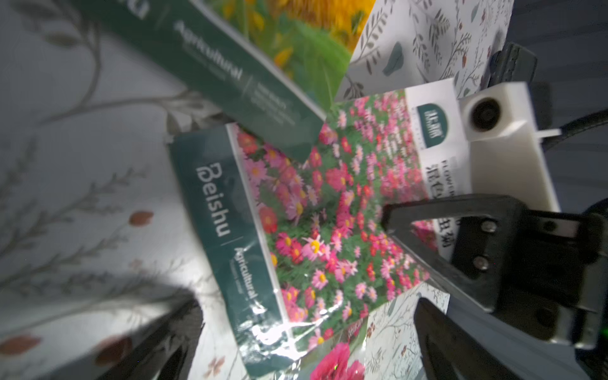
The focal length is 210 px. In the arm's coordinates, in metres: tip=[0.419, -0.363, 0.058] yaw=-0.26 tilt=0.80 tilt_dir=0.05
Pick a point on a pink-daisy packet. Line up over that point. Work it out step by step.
Pink-daisy packet: at (329, 214)
Going straight down, the gripper lands at: (288, 297)
Error right in the image ≈ 0.029 m
Error up in the image ≈ 0.032 m
Image right, in the arm's axes = (cos(yaw), sin(yaw)) = (cos(-0.26), sin(-0.26)) = (0.966, -0.257)
Image up, in the arm's axes = (-sin(yaw), cos(yaw)) = (0.257, 0.966)
Move = error right × image right + error up × image up = 0.029 × (0.966, -0.257) + 0.032 × (0.257, 0.966) = (0.036, 0.023) m
New position = tip + move = (0.419, -0.363) + (0.036, 0.023) = (0.455, -0.340) m
Length of the move = √(0.036² + 0.023²) = 0.043 m
Already lined up (within 0.02 m)? 0.043 ≥ 0.02, so no
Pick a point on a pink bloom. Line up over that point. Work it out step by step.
Pink bloom: at (335, 362)
Going straight down, the gripper lands at: (288, 297)
Error right in the image ≈ 0.067 m
Error up in the image ≈ -0.112 m
Image right, in the arm's axes = (cos(yaw), sin(yaw)) = (cos(-0.26), sin(-0.26)) = (0.966, -0.257)
Image up, in the arm's axes = (-sin(yaw), cos(yaw)) = (0.257, 0.966)
Move = error right × image right + error up × image up = 0.067 × (0.966, -0.257) + (-0.112) × (0.257, 0.966) = (0.036, -0.125) m
New position = tip + move = (0.419, -0.363) + (0.036, -0.125) = (0.455, -0.488) m
Length of the move = √(0.036² + (-0.125)²) = 0.130 m
Already lined up (within 0.02 m)? 0.130 ≥ 0.02, so no
